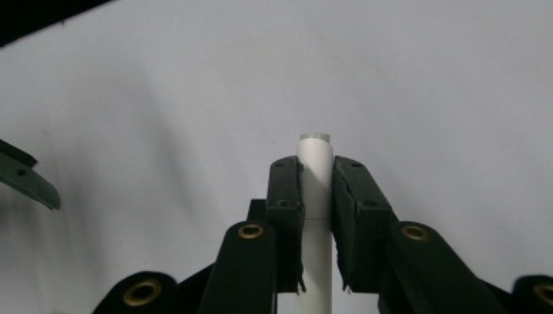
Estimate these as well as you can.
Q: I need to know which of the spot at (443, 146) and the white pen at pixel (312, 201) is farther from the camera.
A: The spot at (443, 146)
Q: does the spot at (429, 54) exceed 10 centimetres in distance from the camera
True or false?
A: True
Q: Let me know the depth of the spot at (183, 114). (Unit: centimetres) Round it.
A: 24 centimetres
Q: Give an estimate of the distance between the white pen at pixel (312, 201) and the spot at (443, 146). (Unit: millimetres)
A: 157 millimetres
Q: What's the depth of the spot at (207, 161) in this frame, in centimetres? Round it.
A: 23 centimetres
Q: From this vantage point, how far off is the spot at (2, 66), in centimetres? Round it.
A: 29 centimetres
